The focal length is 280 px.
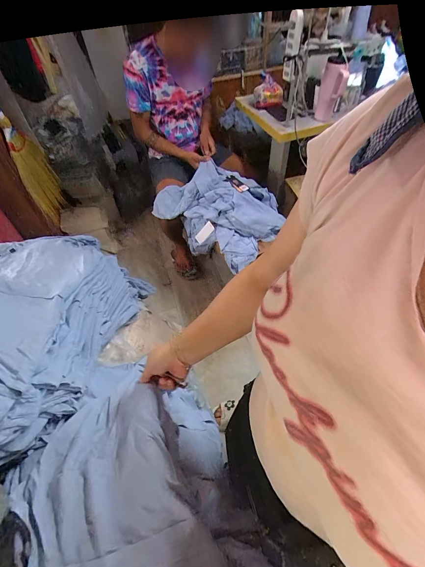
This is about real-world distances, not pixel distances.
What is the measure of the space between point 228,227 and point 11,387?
94.9 centimetres

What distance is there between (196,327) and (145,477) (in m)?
0.245

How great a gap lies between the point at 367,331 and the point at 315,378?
0.166 ft

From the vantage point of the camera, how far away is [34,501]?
43.7cm

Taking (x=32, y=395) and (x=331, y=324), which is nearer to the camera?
(x=331, y=324)

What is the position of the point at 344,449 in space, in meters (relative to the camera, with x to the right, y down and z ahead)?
(0.087, 0.109, 0.182)

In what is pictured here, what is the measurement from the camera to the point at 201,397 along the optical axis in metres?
0.787

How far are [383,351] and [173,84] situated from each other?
5.334ft

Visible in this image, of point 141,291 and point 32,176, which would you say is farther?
point 32,176

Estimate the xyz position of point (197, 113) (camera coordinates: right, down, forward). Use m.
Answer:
(-0.081, -0.891, 1.444)

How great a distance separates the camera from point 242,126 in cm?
192.7

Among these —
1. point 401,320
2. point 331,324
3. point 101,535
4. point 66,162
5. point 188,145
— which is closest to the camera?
point 401,320

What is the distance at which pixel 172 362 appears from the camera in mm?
478

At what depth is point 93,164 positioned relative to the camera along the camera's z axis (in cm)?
168.9

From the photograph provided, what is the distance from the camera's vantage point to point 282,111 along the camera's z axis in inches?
57.02

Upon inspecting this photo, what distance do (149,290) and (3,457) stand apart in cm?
90.3

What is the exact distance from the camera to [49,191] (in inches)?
65.08

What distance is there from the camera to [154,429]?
46.2cm

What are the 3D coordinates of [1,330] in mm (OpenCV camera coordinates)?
(-430, 96, 563)

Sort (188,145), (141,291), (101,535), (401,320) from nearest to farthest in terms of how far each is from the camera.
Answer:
1. (401,320)
2. (101,535)
3. (141,291)
4. (188,145)

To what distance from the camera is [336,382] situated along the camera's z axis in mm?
194

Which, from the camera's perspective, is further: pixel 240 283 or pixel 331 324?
pixel 240 283

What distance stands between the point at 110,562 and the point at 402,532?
399mm
